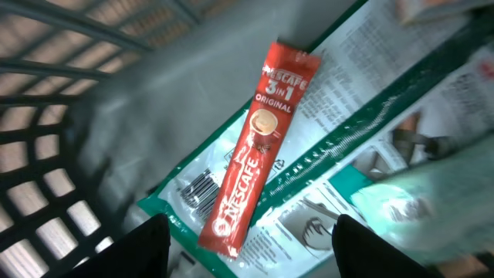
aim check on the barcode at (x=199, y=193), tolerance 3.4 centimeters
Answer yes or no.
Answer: No
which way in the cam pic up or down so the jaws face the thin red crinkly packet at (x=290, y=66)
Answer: up
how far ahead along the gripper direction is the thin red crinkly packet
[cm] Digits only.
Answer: 9
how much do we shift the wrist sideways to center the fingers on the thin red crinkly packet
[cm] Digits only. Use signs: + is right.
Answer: 3
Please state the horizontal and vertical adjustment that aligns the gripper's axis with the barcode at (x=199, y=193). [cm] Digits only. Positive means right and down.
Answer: (-4, 5)
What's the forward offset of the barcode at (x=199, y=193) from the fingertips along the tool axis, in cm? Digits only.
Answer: 8
